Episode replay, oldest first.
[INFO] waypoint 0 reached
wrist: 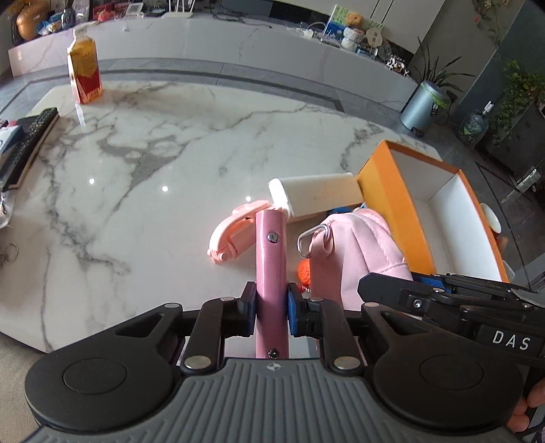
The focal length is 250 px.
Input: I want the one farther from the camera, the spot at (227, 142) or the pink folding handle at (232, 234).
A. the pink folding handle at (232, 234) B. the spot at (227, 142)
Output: B
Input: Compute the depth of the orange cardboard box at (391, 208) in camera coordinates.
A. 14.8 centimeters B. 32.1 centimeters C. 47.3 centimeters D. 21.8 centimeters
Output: B
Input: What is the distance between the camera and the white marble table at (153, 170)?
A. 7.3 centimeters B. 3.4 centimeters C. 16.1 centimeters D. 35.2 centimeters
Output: D
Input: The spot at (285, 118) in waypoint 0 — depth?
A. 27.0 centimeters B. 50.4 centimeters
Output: B
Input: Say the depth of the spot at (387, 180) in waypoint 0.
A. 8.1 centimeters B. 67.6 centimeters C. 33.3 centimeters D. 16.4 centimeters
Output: C
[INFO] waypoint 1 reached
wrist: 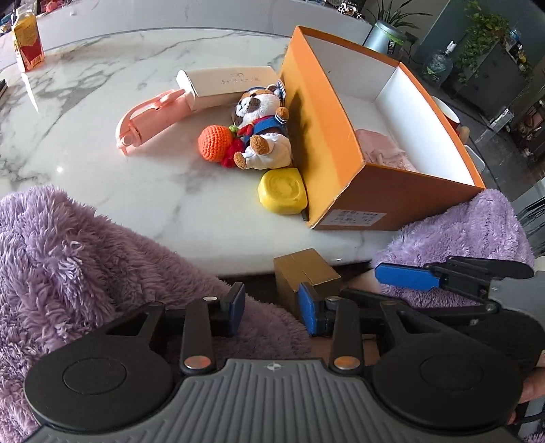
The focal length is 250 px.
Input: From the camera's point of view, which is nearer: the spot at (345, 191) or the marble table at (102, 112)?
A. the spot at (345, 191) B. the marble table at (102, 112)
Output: A
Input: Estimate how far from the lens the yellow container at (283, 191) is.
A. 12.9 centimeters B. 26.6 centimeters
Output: B
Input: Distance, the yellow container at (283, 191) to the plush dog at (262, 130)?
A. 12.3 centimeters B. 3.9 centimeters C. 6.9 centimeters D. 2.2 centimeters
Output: C
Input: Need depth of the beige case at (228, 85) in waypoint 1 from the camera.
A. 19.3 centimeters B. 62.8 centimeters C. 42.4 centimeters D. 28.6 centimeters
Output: D
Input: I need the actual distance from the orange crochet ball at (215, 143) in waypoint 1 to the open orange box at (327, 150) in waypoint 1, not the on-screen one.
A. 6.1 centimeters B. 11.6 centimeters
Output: B
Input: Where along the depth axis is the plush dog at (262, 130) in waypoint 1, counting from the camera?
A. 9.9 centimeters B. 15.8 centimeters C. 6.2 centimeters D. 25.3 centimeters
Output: D
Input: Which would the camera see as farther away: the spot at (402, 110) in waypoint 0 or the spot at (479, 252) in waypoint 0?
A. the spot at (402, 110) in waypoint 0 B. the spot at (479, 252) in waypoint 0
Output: A
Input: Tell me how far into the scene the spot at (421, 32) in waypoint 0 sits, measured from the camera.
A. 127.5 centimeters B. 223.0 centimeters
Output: A
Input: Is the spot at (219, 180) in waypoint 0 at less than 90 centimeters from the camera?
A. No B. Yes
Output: B
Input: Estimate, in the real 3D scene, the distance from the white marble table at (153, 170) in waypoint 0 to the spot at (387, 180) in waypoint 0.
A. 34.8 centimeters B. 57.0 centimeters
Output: A
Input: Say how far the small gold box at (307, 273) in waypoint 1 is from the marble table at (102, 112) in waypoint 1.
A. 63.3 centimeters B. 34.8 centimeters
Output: B
